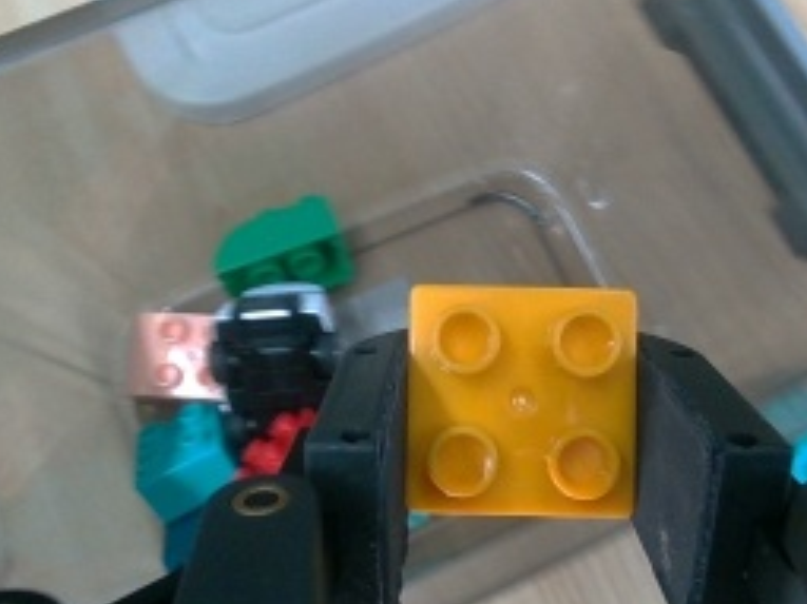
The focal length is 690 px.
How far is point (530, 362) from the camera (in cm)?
10.6
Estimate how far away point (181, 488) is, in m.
0.23
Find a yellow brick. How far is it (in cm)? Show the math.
Pixel: (520, 368)
Opposite edges: (519, 512), (524, 288)
Span in the image = √((524 - 519)² + (512 - 288)²) = 224 px
True span ≈ 3.4 cm
Distance from the camera = focal length · true span / span in the image = 690 · 3.4 / 224 = 10.5 cm
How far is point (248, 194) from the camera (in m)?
0.30
